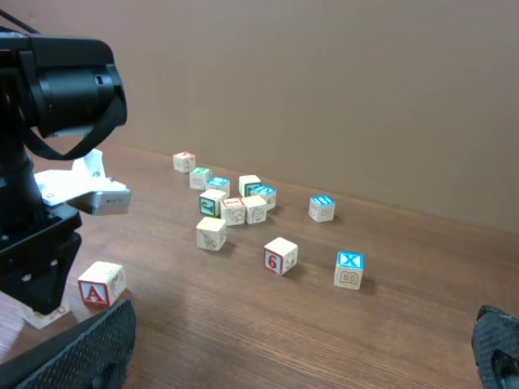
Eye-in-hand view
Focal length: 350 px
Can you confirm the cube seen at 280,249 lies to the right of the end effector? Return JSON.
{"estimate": false}
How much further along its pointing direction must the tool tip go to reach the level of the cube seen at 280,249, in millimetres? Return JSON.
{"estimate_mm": 277}
